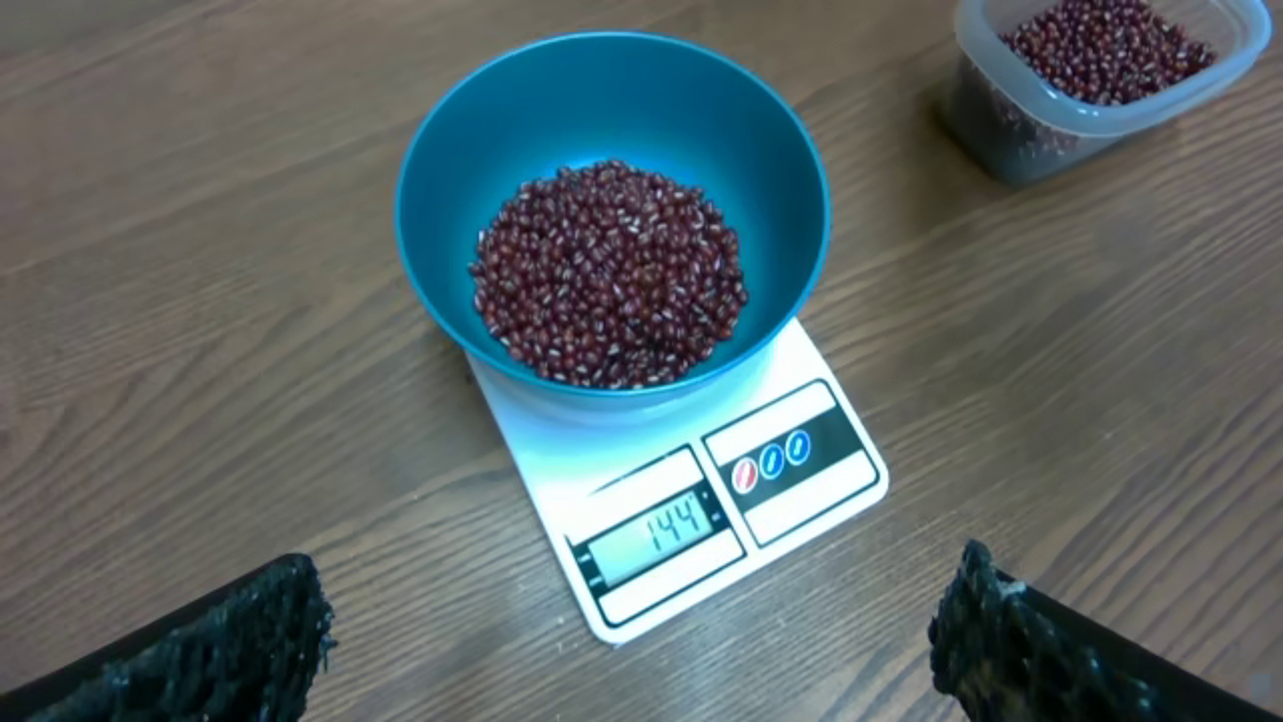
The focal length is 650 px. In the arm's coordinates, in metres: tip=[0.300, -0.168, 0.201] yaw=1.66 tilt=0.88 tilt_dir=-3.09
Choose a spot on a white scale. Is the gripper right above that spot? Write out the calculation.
White scale: pixel (684, 488)
Spot straight below the gripper: (619, 634)
Offset right in the image ~ 0.028 m
Offset up in the image ~ 0.061 m
Image right, in the arm's axes = (cos(yaw), sin(yaw)) = (cos(1.66), sin(1.66)) = (-0.089, 0.996)
Image up, in the arm's axes = (-sin(yaw), cos(yaw)) = (-0.996, -0.089)
Move = offset right * image right + offset up * image up = 0.028 * (-0.089, 0.996) + 0.061 * (-0.996, -0.089) = (-0.063, 0.022) m
New position = tip + move = (0.300, -0.168) + (-0.063, 0.022) = (0.237, -0.146) m
Length of the move = sqrt((-0.063)**2 + 0.022**2) = 0.067 m
Lined up (within 0.02 m)? 0.067 >= 0.02, so no
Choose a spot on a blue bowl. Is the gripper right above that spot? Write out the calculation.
Blue bowl: pixel (594, 97)
Spot straight below the gripper: (619, 634)
Offset right in the image ~ -0.018 m
Offset up in the image ~ 0.227 m
Image right, in the arm's axes = (cos(yaw), sin(yaw)) = (cos(1.66), sin(1.66)) = (-0.089, 0.996)
Image up, in the arm's axes = (-sin(yaw), cos(yaw)) = (-0.996, -0.089)
Move = offset right * image right + offset up * image up = -0.018 * (-0.089, 0.996) + 0.227 * (-0.996, -0.089) = (-0.224, -0.038) m
New position = tip + move = (0.300, -0.168) + (-0.224, -0.038) = (0.076, -0.206) m
Length of the move = sqrt((-0.224)**2 + (-0.038)**2) = 0.227 m
Lined up (within 0.02 m)? 0.227 >= 0.02, so no
